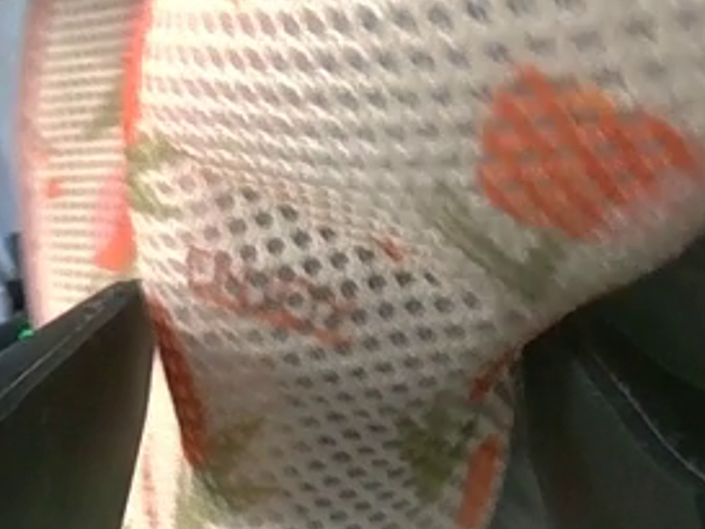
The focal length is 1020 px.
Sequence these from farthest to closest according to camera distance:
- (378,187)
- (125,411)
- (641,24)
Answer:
(125,411), (378,187), (641,24)

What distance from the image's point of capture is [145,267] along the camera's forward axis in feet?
0.42

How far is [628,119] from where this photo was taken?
0.278 feet

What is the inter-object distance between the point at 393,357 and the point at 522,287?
19mm

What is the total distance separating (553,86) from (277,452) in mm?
66

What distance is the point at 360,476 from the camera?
13.0 cm

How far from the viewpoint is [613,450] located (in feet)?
0.32

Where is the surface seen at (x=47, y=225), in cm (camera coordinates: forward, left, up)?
(25.5, 7.6, 1.0)

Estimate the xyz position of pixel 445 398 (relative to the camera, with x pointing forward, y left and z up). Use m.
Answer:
(0.122, -0.011, -0.016)

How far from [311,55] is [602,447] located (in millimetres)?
48

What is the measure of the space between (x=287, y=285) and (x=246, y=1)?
0.03 meters

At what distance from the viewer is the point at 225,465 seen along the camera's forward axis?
0.446 ft

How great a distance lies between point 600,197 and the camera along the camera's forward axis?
3.63 inches

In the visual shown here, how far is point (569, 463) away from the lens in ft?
0.39

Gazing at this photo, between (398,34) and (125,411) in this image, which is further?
(125,411)

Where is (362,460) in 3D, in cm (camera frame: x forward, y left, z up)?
(12.9, -0.1, -2.4)

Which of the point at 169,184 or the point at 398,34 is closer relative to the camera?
the point at 398,34

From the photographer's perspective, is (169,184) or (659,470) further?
(169,184)

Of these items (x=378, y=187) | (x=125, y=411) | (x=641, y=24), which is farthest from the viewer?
(x=125, y=411)

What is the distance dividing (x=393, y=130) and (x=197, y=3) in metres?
0.03

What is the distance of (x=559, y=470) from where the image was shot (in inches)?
4.89

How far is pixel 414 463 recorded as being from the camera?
0.423 ft
